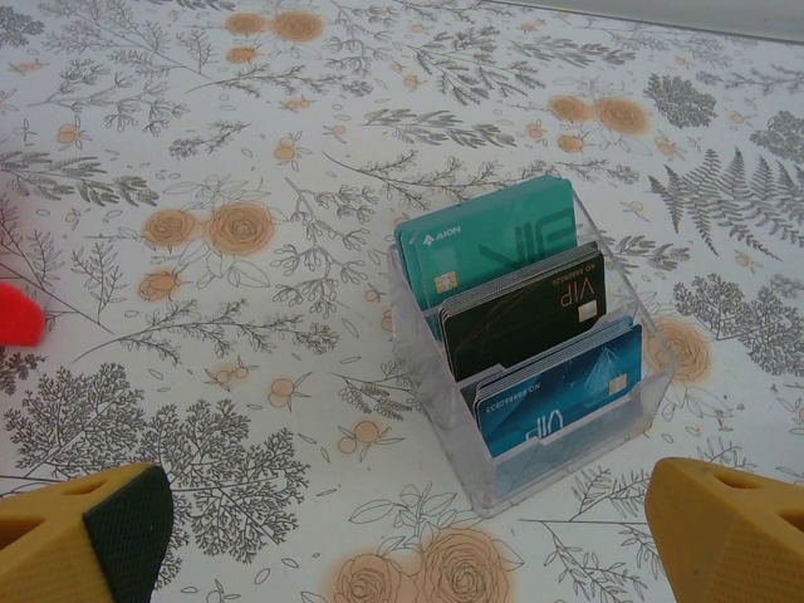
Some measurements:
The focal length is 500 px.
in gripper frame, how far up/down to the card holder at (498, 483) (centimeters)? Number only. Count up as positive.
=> -8.7
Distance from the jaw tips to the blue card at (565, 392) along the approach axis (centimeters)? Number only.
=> 11.3
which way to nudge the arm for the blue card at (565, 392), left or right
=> right
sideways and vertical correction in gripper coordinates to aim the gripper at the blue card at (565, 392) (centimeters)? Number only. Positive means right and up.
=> [7.2, -5.9]
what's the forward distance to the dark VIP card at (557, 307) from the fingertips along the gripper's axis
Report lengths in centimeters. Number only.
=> 13.7
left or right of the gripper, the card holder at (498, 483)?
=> right
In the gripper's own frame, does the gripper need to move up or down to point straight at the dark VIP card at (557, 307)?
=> down
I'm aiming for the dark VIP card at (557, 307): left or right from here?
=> right
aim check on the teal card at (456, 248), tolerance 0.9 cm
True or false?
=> False.
